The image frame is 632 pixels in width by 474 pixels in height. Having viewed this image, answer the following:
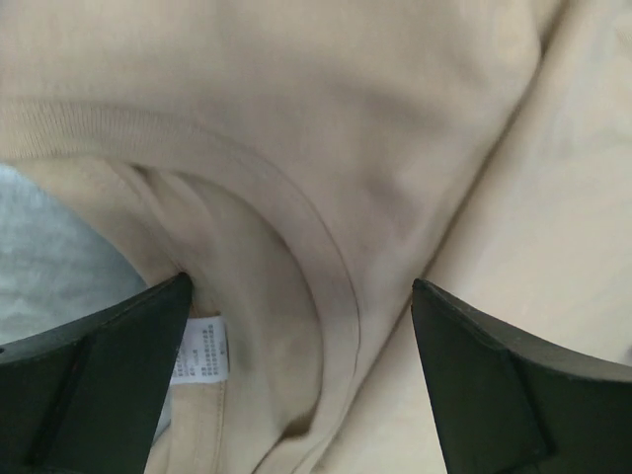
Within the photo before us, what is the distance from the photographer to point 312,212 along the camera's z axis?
0.150 m

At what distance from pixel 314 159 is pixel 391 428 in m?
0.151

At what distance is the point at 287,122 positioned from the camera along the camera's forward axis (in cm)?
13.8

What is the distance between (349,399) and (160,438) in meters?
0.087

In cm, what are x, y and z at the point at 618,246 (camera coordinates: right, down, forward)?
(19.0, 0.4, 23.8)

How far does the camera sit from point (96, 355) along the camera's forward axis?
8.7 cm

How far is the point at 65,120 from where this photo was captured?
0.369 ft

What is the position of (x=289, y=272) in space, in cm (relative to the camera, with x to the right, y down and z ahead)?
(-1.0, 1.3, 15.9)

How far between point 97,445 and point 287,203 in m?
0.093

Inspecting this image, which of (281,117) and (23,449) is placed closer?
(23,449)

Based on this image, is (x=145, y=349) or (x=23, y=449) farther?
(x=145, y=349)

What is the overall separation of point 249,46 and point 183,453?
0.166 meters

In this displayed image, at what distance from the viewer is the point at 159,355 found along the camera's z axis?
4.78 inches

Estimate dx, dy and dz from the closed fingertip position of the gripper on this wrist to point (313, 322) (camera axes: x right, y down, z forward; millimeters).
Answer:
(5, 18, 19)

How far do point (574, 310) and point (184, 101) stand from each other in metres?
0.266

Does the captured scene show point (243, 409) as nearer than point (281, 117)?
No

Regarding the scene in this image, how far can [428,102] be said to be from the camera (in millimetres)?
150

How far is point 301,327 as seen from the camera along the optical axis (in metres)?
0.167

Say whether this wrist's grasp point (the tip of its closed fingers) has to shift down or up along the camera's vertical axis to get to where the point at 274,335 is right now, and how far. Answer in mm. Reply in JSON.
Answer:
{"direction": "down", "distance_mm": 22}

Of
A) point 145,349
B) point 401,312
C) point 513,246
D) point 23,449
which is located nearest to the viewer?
point 23,449

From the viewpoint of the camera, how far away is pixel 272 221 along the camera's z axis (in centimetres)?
14.7

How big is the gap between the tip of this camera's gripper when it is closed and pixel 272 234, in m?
0.022

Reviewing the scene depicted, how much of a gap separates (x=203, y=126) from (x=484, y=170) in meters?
0.122

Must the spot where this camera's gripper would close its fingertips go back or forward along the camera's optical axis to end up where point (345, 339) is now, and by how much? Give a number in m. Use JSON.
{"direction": "forward", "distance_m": 0.023}

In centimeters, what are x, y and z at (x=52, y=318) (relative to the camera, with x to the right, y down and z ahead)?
(-9.6, 2.9, 14.0)

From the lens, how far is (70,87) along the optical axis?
0.361ft

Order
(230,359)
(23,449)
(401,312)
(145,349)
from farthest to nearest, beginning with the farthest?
1. (401,312)
2. (230,359)
3. (145,349)
4. (23,449)
